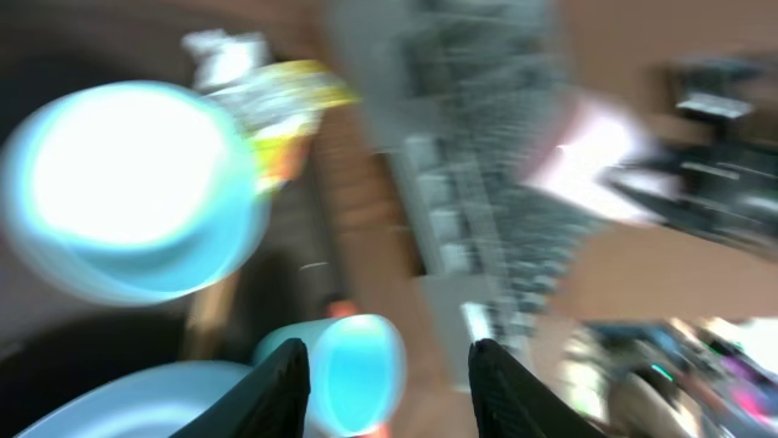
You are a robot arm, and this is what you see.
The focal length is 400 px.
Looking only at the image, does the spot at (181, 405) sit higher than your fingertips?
No
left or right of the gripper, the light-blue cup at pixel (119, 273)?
Left
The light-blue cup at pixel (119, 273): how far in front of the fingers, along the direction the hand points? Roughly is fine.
Around 113 mm
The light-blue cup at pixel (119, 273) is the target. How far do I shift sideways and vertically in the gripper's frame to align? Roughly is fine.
152 mm left, then 51 mm down
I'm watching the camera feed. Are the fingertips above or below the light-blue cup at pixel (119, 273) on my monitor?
Below
